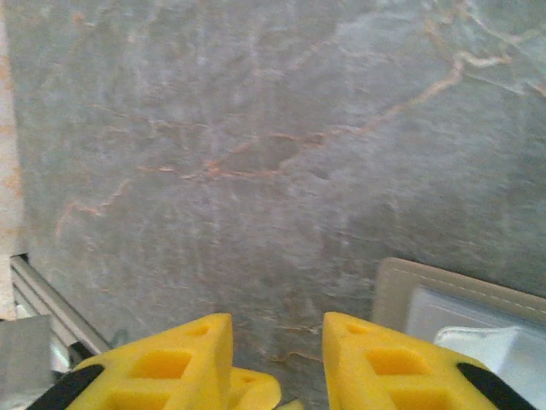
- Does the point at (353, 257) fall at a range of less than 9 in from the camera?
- Yes
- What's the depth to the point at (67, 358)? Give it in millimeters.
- 373 mm
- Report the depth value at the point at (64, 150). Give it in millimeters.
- 302 mm
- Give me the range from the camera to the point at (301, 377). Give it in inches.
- 6.5 in
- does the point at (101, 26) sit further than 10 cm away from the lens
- Yes
